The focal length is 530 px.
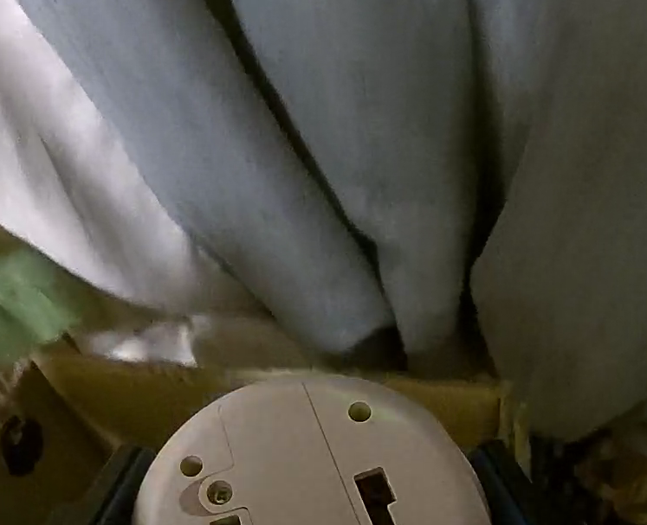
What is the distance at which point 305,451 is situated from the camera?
0.303ft

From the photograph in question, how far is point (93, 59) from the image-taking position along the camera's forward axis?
6.84 inches

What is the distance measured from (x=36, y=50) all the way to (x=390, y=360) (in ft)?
0.913

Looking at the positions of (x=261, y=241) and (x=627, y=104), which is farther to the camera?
(x=261, y=241)

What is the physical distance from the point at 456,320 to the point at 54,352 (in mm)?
206

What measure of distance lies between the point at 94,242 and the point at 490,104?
0.232 meters

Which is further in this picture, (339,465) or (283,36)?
(283,36)

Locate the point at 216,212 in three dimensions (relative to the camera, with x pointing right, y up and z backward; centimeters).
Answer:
(-4.5, 2.1, -22.2)

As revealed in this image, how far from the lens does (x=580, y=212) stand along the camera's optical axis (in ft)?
0.504

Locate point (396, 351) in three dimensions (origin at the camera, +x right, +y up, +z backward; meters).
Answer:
(0.040, -0.049, -0.291)

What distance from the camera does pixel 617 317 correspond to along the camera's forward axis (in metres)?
0.183

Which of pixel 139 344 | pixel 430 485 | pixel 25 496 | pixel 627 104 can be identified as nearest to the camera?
pixel 430 485

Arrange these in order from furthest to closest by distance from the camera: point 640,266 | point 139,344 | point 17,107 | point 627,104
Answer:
1. point 139,344
2. point 17,107
3. point 640,266
4. point 627,104

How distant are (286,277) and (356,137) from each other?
76 mm

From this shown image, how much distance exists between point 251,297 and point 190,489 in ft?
0.957

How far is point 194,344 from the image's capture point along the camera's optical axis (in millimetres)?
383

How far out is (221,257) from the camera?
255mm

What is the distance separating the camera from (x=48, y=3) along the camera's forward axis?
0.160 metres

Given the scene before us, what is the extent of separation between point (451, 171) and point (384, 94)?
45 mm

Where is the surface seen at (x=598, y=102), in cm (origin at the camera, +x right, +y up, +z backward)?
(7.1, 4.3, -12.2)

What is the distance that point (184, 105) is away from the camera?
0.585 ft

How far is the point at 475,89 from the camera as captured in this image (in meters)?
0.196

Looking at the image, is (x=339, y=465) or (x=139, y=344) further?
(x=139, y=344)
